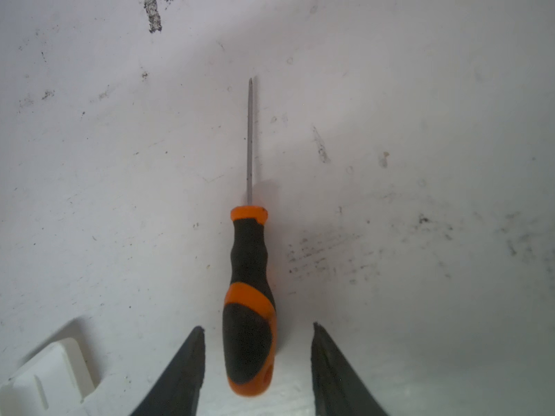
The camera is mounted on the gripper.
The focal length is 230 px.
Question: How far into the scene is pixel (322,289), counting from the camera (metres)? Answer in a sentence.
Answer: The image puts pixel (322,289) at a depth of 0.12 metres.

Question: Tell me the distance between pixel (322,289) and the screwdriver at (248,287). (Unit: metres) Answer in a sentence.
Answer: distance from pixel (322,289) to the screwdriver at (248,287) is roughly 0.04 metres

Question: Give me the depth of the screwdriver at (248,287). (Unit: metres) Answer in a sentence.
Answer: The screwdriver at (248,287) lies at roughly 0.11 metres from the camera.

Question: In the actual world, pixel (343,222) is how far from pixel (238,28) (metres)? Answer in a sentence.
Answer: From pixel (343,222) to pixel (238,28) it is 0.13 metres.

Question: Please report the distance between the lens and pixel (412,193). (Unit: metres) Answer in a sentence.
Answer: Pixel (412,193) sits 0.12 metres from the camera.

Question: Let me know the depth of pixel (96,296). (Unit: metres) Answer in a sentence.
Answer: The depth of pixel (96,296) is 0.14 metres.

Question: Estimate how far pixel (524,321) lies from pixel (394,232) in the physical scene. (Unit: metres) Answer in a sentence.
Answer: In the real scene, pixel (394,232) and pixel (524,321) are separated by 0.06 metres, point to point.

